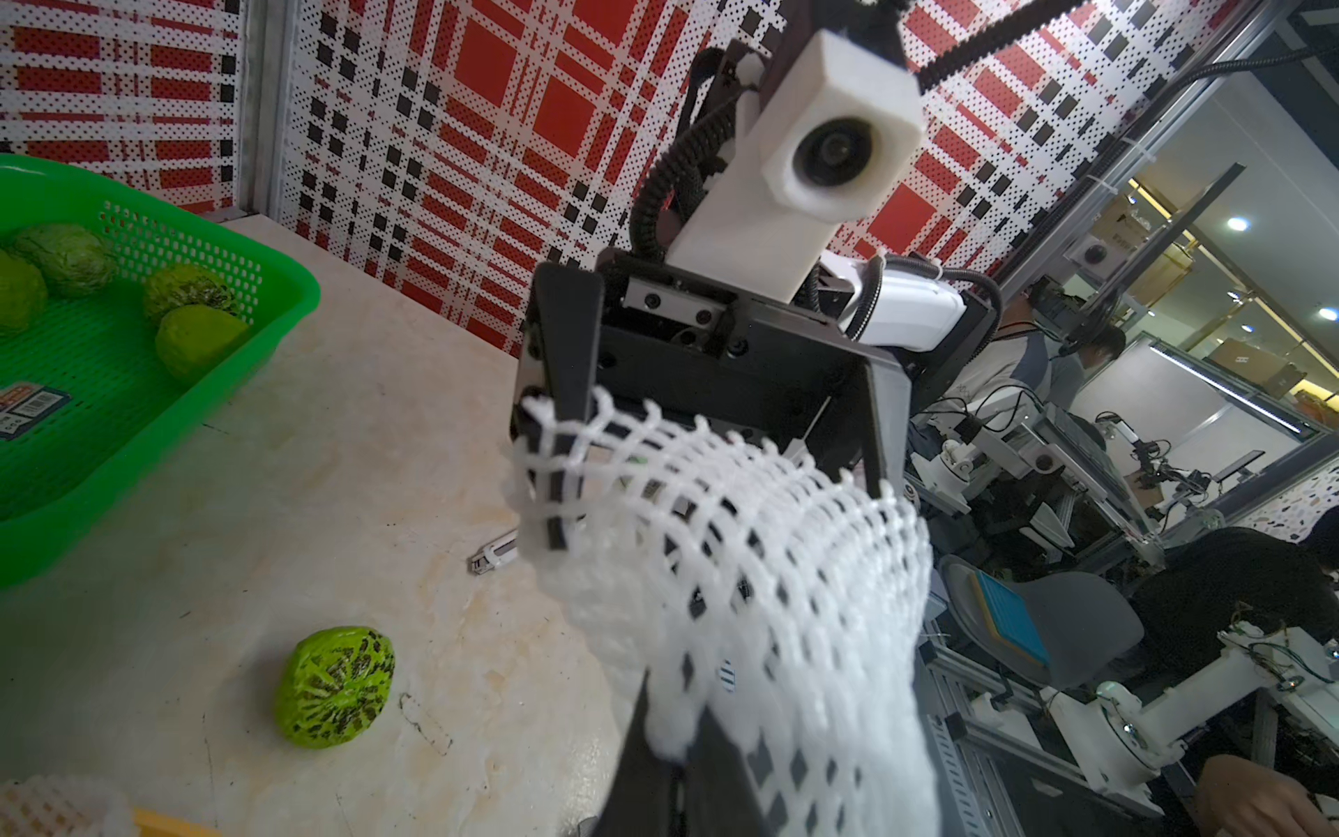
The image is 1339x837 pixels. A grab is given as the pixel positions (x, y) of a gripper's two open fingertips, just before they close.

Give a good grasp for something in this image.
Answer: [[260, 686], [403, 693]]

